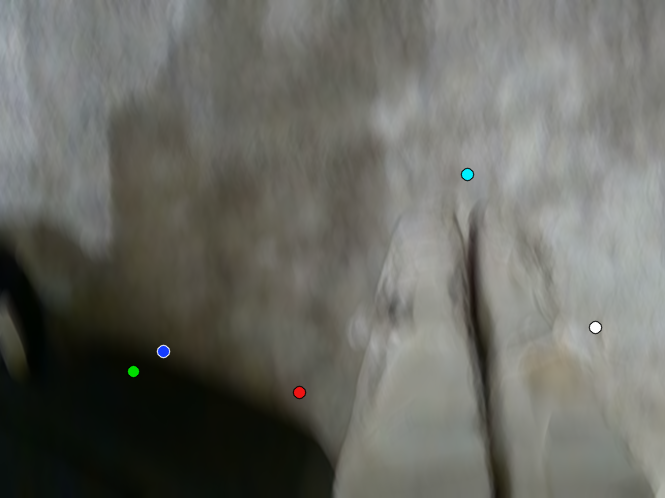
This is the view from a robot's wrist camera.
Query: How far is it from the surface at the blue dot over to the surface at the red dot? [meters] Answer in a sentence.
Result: As the crow flies, the surface at the blue dot to the surface at the red dot is 0.106 meters.
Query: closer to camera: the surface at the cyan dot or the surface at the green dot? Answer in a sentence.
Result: In the depth comparison of the surface at the cyan dot and the surface at the green dot, the closer one is the surface at the cyan dot.
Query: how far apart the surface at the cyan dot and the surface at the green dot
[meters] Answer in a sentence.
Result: The distance separating the surface at the cyan dot and the surface at the green dot is roughly 0.267 meters.
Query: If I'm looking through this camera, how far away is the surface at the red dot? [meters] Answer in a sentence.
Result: Measured from the camera, the surface at the red dot is 0.517 meters away.
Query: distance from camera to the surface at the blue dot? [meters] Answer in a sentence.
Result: The camera is separated from the surface at the blue dot by 0.518 meters.
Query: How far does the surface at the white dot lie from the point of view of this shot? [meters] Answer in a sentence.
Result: Looking through the camera, the surface at the white dot is about 0.453 meters away.
